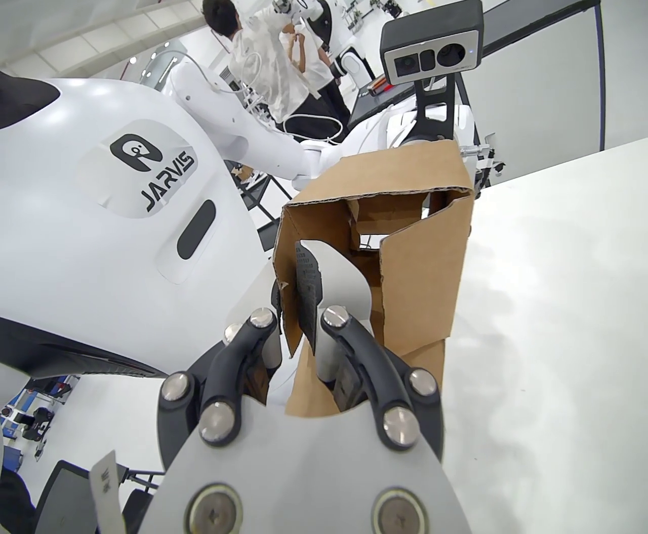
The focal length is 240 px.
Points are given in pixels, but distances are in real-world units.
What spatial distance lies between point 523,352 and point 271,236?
6.030 ft

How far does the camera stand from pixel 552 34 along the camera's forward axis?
55.3cm

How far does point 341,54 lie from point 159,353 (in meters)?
2.53

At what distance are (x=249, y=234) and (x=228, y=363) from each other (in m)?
0.26

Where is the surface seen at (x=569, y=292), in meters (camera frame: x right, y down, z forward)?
(0.449, 0.056, 0.391)

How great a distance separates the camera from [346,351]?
0.07 metres

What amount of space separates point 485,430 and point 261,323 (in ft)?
1.54

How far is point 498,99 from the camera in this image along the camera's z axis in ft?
2.34

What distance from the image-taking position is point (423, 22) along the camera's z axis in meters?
0.15

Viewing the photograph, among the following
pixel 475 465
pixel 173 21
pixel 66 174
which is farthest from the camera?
pixel 173 21

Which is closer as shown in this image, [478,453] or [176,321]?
[176,321]

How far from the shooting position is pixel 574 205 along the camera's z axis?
1.528 feet

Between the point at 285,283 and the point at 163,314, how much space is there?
0.479 feet

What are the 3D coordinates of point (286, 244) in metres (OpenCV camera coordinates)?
(-0.014, -0.008, 0.126)

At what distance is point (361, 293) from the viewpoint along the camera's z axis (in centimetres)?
8.9

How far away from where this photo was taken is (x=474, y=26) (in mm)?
138

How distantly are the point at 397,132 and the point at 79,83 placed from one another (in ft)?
1.07

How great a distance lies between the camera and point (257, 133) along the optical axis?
416mm

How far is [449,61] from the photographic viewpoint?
0.16 meters

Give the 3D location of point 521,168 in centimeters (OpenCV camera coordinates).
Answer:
(77.8, -34.2, 85.3)

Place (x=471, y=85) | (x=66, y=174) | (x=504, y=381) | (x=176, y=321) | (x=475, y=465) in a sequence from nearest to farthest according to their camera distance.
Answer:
1. (x=66, y=174)
2. (x=176, y=321)
3. (x=475, y=465)
4. (x=504, y=381)
5. (x=471, y=85)

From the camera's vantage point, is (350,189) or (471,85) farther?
(471,85)

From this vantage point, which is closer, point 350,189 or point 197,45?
point 350,189
